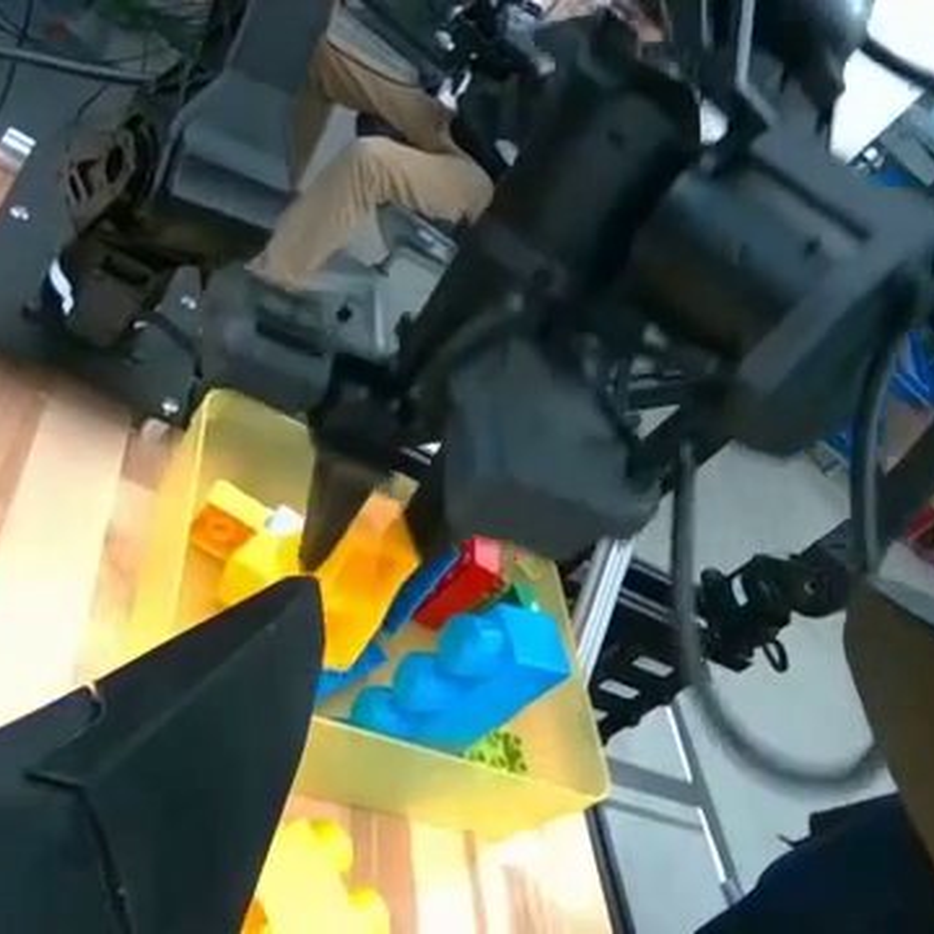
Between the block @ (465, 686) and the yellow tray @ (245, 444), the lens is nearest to the block.
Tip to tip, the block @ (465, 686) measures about 9.2 cm.
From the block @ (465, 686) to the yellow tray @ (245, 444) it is 19.8 cm.
